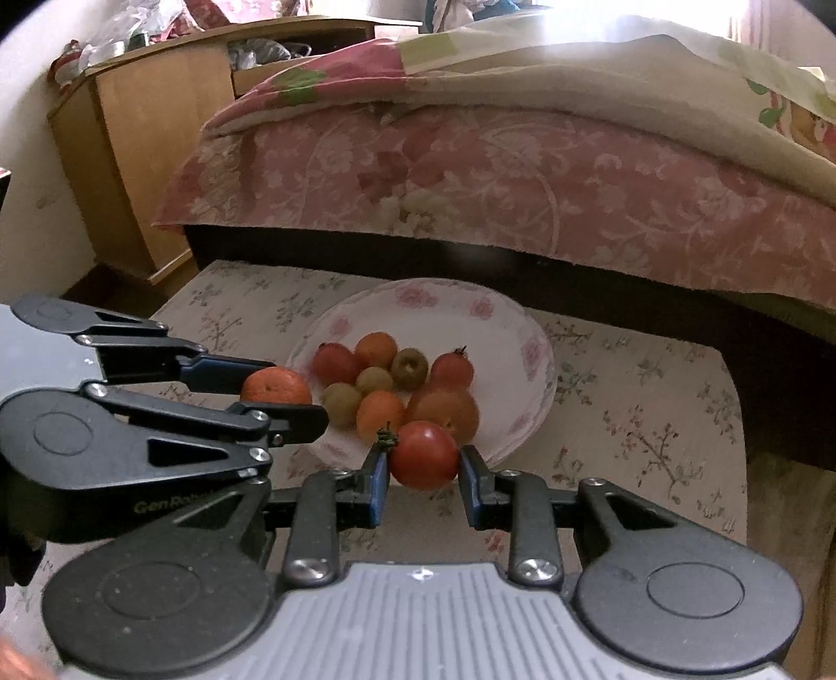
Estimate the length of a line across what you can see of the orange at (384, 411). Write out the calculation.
Actual span ≈ 3.0 cm
Opposite edges: (357, 425), (402, 403)
Span in the image = sqrt((402 - 357)^2 + (425 - 403)^2) = 50 px
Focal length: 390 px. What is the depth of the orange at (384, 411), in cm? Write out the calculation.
Depth = focal length * actual span / span in the image = 390 * 3.0 / 50 = 23.4 cm
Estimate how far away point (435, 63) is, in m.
0.244
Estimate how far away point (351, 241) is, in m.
0.358
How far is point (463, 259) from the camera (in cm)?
32.3
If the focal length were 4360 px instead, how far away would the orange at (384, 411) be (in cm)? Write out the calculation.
Depth = focal length * actual span / span in the image = 4360 * 3.0 / 50 = 261.6 cm
